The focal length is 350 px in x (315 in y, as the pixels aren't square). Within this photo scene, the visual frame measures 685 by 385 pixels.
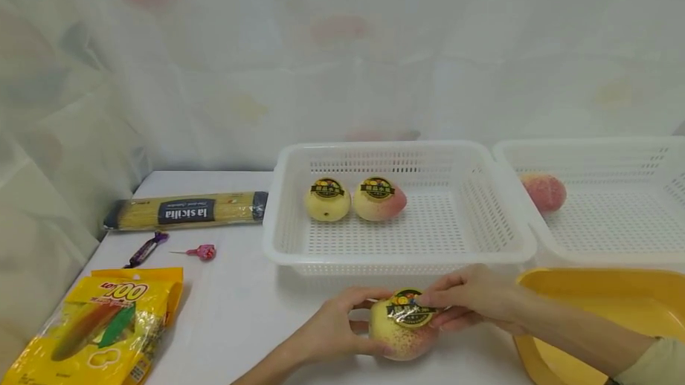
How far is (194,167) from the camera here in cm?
76.3

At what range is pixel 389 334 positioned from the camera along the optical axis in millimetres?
397

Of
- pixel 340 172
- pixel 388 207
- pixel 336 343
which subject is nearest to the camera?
pixel 336 343

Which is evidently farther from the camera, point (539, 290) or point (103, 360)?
point (539, 290)

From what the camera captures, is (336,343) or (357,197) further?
(357,197)

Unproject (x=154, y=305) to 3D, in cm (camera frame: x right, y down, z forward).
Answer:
(-24.2, 16.1, 44.0)

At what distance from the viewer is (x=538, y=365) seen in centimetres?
41.9

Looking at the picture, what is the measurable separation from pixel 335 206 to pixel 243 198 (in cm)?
17.1

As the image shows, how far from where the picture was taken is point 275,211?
494 mm

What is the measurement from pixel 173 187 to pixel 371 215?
4.166 ft

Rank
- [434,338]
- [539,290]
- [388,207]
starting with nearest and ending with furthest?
[434,338] < [539,290] < [388,207]

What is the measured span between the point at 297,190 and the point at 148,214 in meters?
0.260

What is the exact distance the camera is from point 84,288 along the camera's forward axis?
0.459 meters

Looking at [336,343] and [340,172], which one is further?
[340,172]

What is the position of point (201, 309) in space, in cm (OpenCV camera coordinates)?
(-20.3, 18.7, 49.3)

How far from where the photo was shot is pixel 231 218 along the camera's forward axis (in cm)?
59.7

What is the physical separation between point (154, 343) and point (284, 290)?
17.8cm

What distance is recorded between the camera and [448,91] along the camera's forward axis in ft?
1.925

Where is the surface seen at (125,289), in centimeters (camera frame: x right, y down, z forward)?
(-29.0, 14.3, 45.4)

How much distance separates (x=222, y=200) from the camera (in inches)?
23.96

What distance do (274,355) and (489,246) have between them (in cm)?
34.2

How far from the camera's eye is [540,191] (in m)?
0.558

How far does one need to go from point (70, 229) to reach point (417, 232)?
54.2 centimetres
